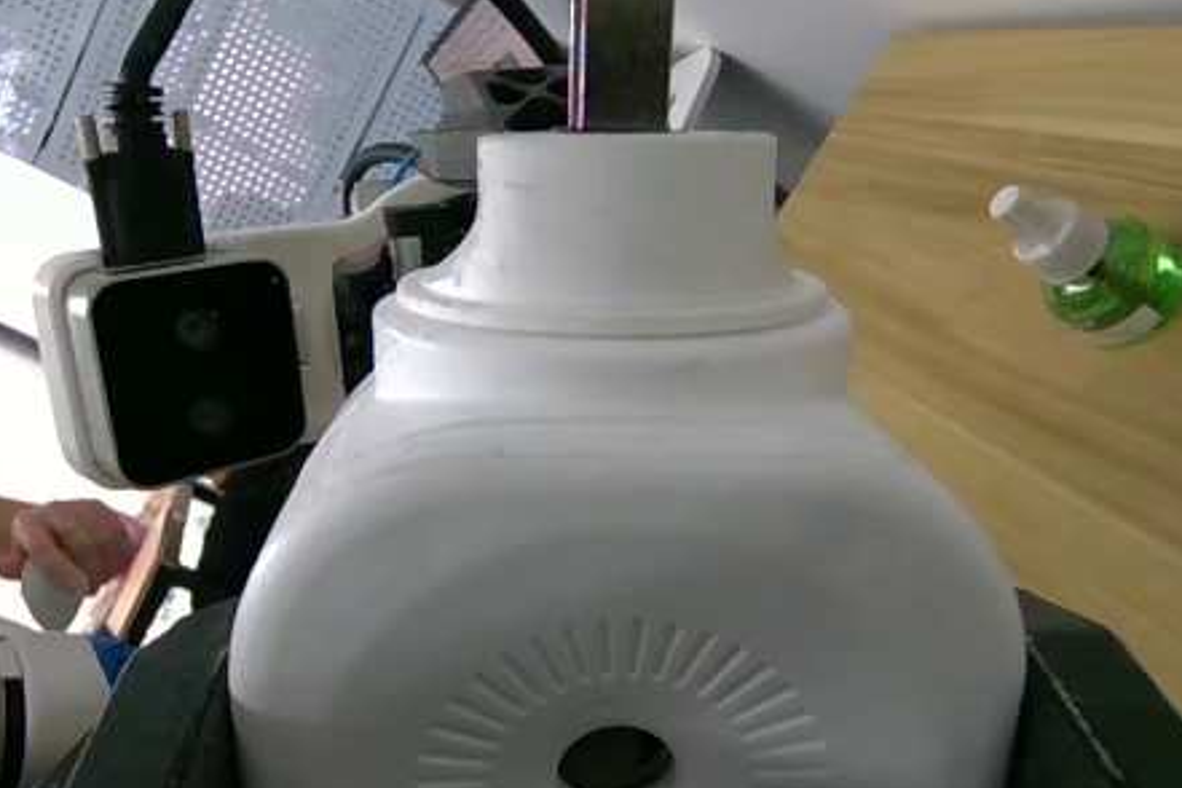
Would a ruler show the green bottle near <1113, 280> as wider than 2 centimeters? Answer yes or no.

yes

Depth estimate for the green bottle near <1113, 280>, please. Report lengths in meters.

~0.38 meters

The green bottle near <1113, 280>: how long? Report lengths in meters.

~0.08 meters

